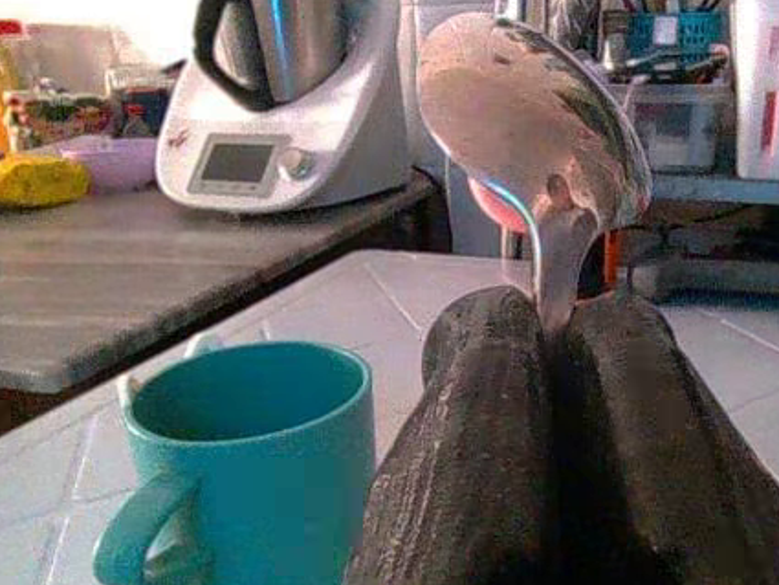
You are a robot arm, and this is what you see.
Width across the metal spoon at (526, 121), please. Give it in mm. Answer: around 30 millimeters
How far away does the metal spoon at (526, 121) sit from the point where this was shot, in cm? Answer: around 12 centimeters
